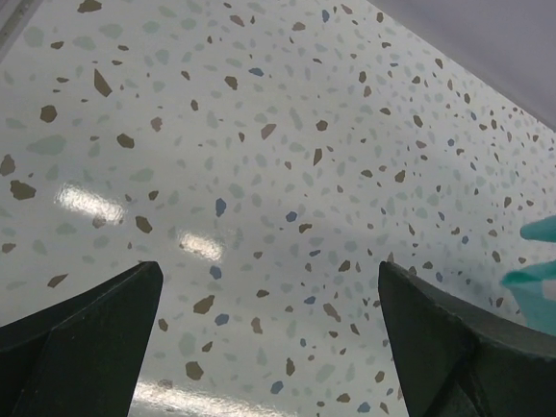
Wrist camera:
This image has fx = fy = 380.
Q: Point (515, 348) vs point (258, 146), which is nearer the lens?
A: Point (515, 348)
Q: Find the distance between point (434, 214) and the camera.
A: ~0.552 metres
Q: Does point (241, 304) lie beyond 0.2 metres of the camera?
A: Yes
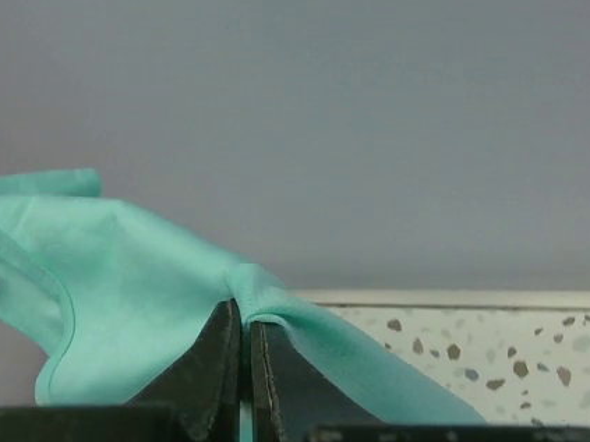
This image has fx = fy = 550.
Q: Point (246, 236) vs point (407, 204), which is nearer the lens?
A: Point (407, 204)
Q: Find the distance between point (557, 105) and the camera.
A: ~0.445 metres
Q: Does point (76, 23) lie beyond 0.7 metres of the camera?
A: No
